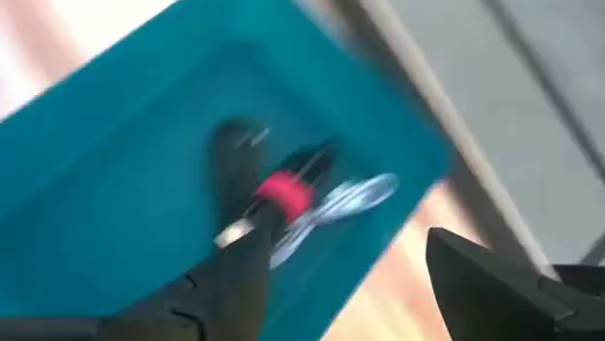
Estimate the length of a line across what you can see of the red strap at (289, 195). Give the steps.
Real size ≈ 3.1 cm
Endpoints: (269, 177), (305, 210)
Size in the image = √((305 - 269)² + (210 - 177)²) = 49 px
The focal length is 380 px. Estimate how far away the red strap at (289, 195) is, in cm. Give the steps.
Distance from the camera = focal length · real size / size in the image = 380 · 3.1 / 49 = 24.0 cm
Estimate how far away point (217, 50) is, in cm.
28.2
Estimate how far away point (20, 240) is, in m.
0.22
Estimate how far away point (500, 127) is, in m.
1.51
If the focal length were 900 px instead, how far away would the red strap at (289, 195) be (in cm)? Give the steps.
Distance from the camera = focal length · real size / size in the image = 900 · 3.1 / 49 = 56.9 cm
